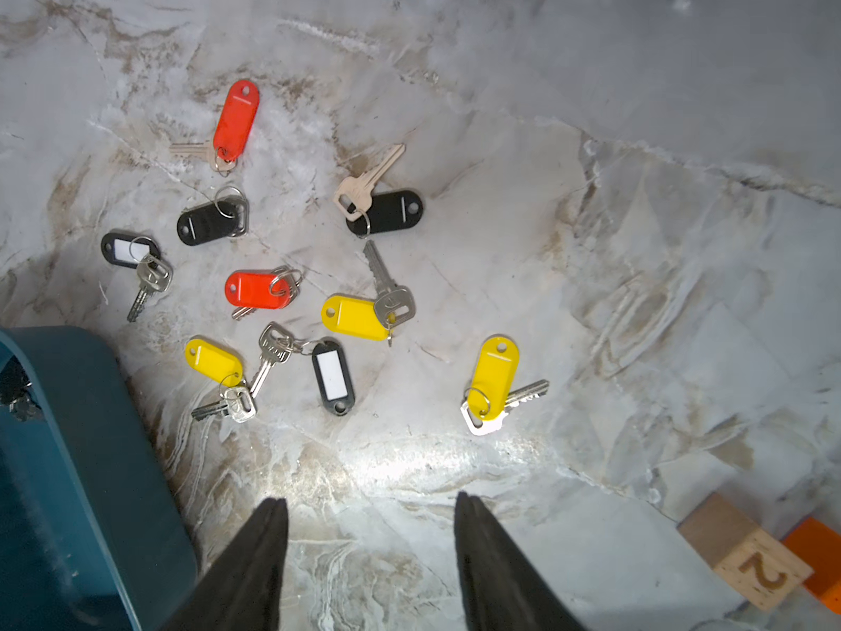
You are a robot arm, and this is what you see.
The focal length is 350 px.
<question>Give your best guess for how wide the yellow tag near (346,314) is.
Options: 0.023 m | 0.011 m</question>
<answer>0.023 m</answer>
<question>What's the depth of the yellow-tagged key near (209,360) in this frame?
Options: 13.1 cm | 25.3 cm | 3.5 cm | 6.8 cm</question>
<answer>25.3 cm</answer>
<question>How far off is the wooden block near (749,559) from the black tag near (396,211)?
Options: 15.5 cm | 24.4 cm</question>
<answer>24.4 cm</answer>
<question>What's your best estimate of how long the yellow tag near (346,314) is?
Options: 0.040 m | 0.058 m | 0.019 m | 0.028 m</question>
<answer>0.040 m</answer>
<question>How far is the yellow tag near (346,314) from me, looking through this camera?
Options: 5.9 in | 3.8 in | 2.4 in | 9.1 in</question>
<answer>9.1 in</answer>
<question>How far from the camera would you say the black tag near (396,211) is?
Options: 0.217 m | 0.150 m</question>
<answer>0.217 m</answer>
